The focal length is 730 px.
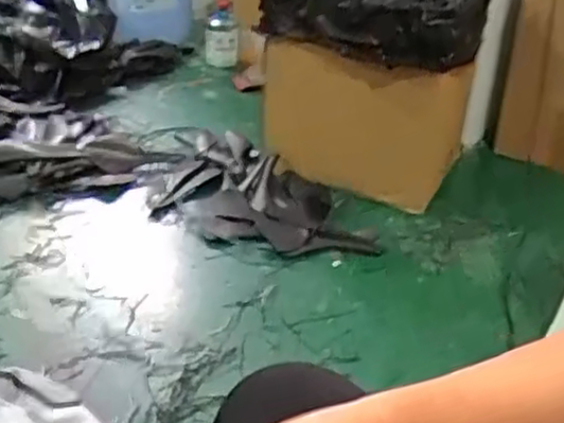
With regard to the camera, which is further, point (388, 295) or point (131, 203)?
point (131, 203)

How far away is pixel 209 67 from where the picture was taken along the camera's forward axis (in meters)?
2.076

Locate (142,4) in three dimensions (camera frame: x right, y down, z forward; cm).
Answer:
(-39.7, -59.0, 203.3)

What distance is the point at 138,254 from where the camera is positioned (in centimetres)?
130.2

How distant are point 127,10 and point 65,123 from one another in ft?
1.772

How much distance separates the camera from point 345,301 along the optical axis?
47.82 inches

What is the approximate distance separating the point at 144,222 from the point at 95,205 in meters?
0.107

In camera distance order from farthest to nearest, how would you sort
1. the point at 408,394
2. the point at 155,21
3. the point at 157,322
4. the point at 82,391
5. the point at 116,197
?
the point at 155,21 → the point at 116,197 → the point at 157,322 → the point at 82,391 → the point at 408,394

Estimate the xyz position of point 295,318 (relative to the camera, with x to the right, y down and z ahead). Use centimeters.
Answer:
(2.1, 17.3, 118.3)

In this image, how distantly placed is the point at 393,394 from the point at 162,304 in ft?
2.872

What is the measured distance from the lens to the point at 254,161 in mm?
1541

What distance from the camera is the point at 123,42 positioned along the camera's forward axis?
204.7 cm

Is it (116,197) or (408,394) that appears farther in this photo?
(116,197)

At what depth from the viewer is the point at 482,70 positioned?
1.703m

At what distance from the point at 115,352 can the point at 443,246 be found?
637mm

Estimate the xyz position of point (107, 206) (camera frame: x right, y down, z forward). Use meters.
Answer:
(-0.349, -0.010, 1.432)

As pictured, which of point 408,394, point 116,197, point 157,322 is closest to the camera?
point 408,394

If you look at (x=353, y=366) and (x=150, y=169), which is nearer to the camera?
(x=353, y=366)

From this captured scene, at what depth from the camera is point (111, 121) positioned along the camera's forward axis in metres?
1.655

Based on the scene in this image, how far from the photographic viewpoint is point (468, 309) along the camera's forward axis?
1.235 meters

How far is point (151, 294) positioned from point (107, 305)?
74 mm

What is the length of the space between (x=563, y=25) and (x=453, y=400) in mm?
1245

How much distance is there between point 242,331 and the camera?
3.737 ft
